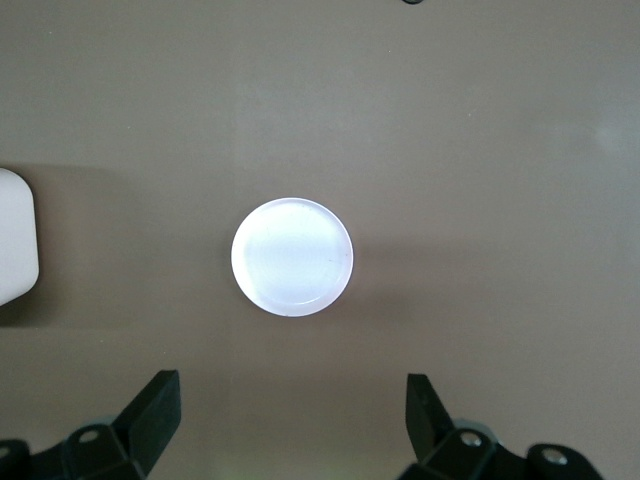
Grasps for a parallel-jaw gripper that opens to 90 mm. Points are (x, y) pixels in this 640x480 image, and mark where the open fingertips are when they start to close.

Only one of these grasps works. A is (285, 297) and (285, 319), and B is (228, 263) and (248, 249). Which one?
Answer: A

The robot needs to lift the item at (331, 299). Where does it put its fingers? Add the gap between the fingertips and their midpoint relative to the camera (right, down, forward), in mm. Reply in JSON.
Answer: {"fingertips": [[302, 324], [303, 291]], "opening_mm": 55, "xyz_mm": [-31, 106, 616]}

